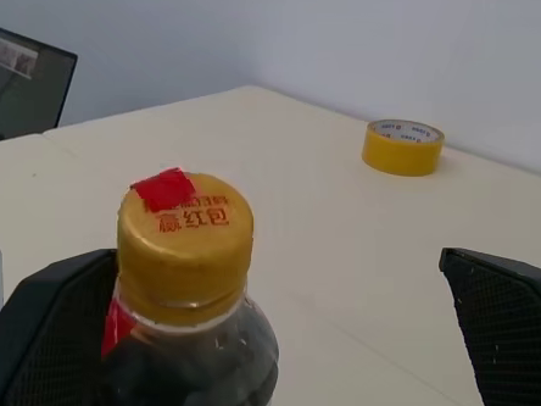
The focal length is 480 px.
Question: From this vantage point, how far off is the surface at (235, 310)?
Answer: 4.0 inches

Question: From this vantage point, how far off is the surface at (333, 100)?
Answer: 30.2 inches

Question: Estimate how far from the lens the surface at (28, 48) is.
Answer: 34.7 inches

Question: the camera and the surface at (138, 287) less than 1.4 inches apart? True or false?
Answer: false

Question: Does the surface at (502, 174) sit beyond the 50 inches mark from the camera? True or false?
Answer: false

Question: Give me the range from the camera to the surface at (353, 328).
Answer: 12.8 inches

